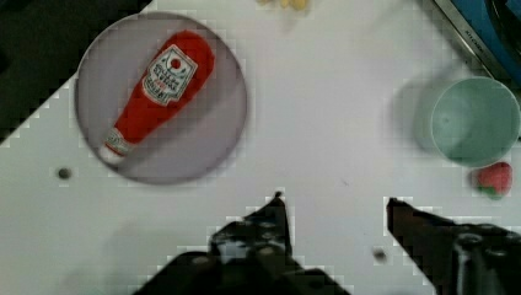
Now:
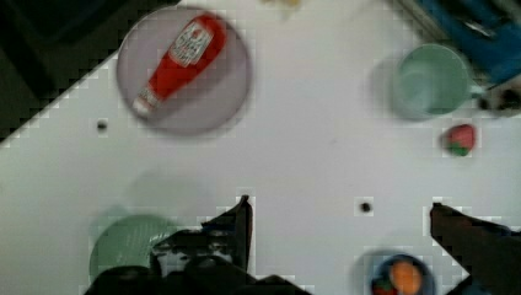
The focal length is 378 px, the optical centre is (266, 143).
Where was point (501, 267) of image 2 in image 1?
on the gripper
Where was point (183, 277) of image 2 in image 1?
on the gripper
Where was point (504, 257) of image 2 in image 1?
on the gripper
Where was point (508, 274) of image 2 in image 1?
on the gripper
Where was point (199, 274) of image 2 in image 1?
on the gripper
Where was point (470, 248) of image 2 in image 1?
on the gripper
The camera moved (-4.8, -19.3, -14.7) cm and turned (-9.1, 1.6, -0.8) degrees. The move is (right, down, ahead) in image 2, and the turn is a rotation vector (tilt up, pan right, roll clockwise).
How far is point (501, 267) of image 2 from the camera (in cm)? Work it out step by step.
Match in image 1: it moves with the camera, so can't triangulate
Depth by eye ≈ 12.2 cm
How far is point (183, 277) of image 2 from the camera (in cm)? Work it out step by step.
Match in image 1: it moves with the camera, so can't triangulate
Depth by eye ≈ 10.0 cm
